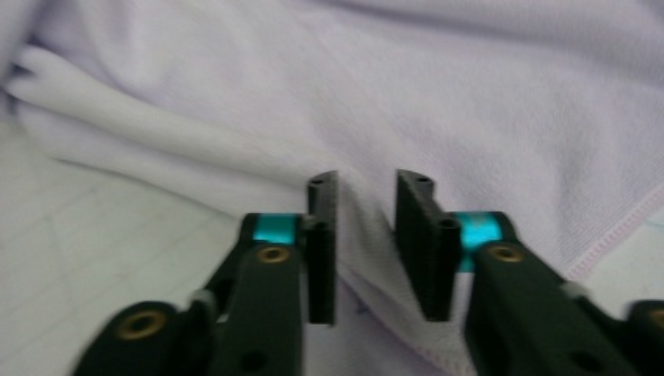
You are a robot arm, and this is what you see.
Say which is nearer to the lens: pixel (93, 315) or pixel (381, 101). pixel (93, 315)
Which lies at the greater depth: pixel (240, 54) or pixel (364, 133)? pixel (240, 54)
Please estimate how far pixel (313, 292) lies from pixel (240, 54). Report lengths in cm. 13.5
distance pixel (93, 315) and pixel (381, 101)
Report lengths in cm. 15.4
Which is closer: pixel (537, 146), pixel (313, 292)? pixel (313, 292)
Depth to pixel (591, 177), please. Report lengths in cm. 13.8
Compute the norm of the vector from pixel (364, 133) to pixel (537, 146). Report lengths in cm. 7.8
